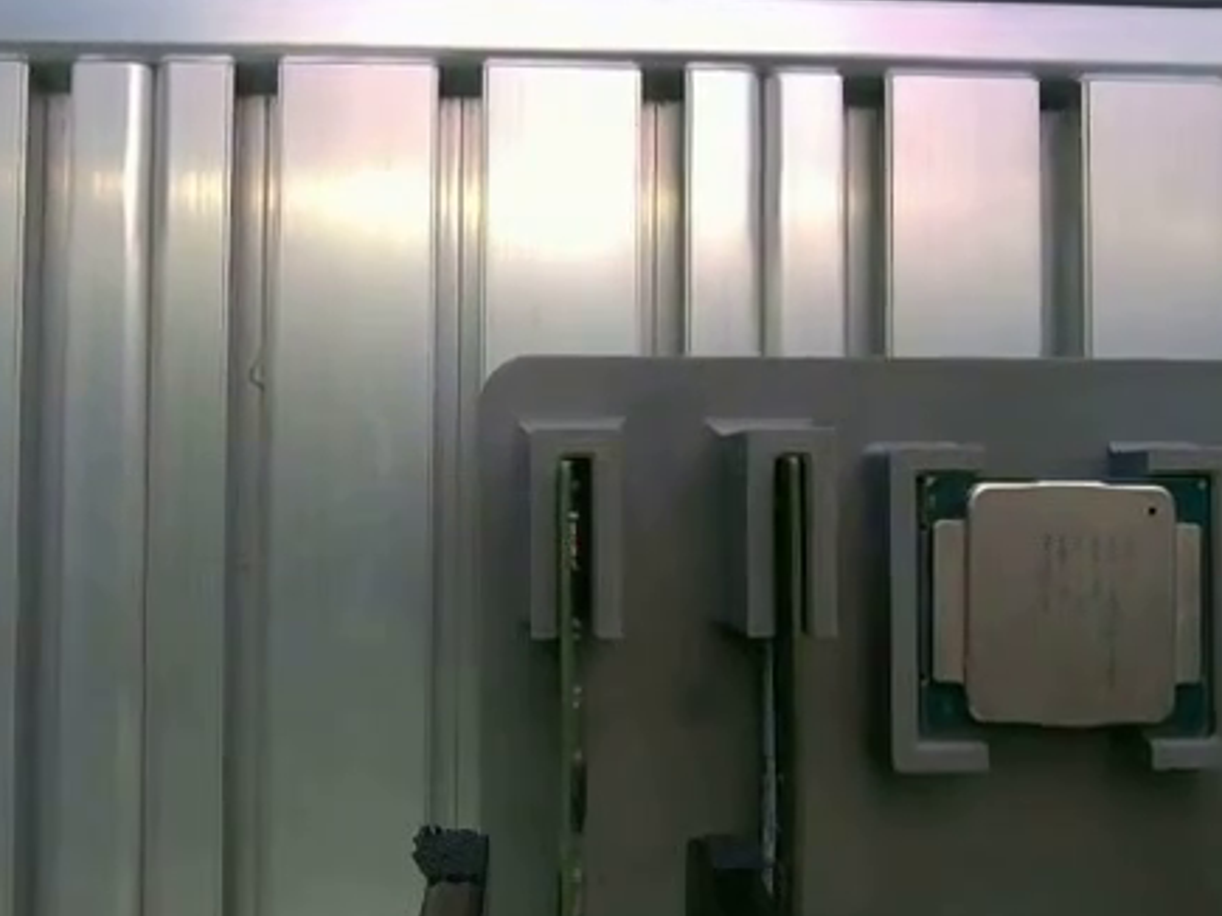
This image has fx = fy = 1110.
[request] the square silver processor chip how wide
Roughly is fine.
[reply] About 0.04 m
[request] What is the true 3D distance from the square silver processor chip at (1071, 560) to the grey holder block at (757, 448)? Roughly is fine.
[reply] About 0.06 m
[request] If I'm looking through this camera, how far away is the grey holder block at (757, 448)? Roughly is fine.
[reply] About 0.19 m
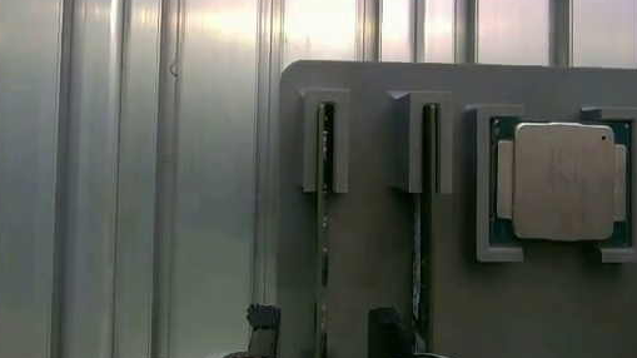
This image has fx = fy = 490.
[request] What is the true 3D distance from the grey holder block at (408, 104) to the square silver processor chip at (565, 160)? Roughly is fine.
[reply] About 0.06 m
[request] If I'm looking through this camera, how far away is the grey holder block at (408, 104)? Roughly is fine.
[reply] About 0.17 m
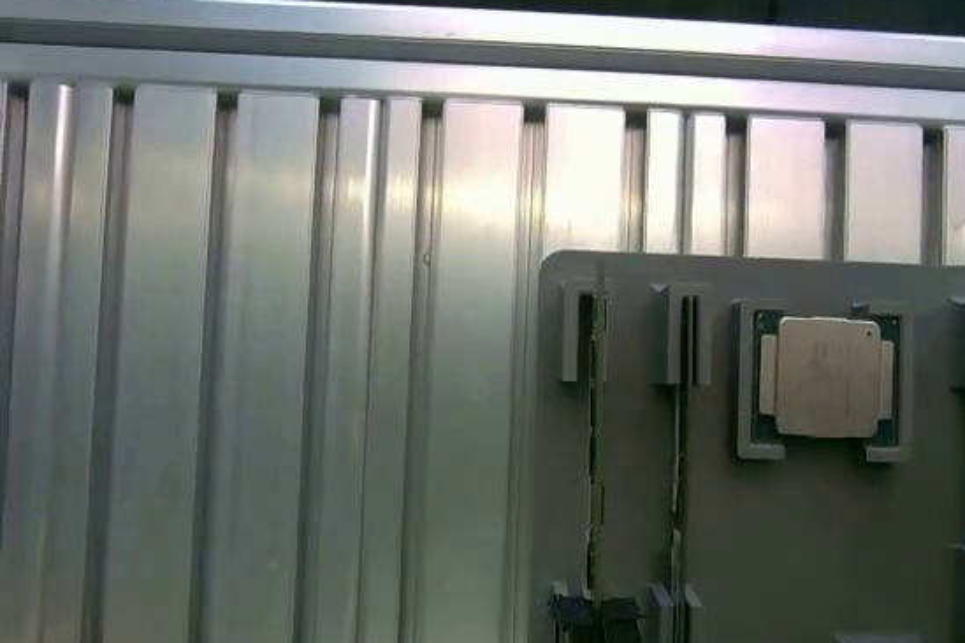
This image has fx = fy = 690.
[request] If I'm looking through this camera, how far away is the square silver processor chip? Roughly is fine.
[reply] About 0.25 m
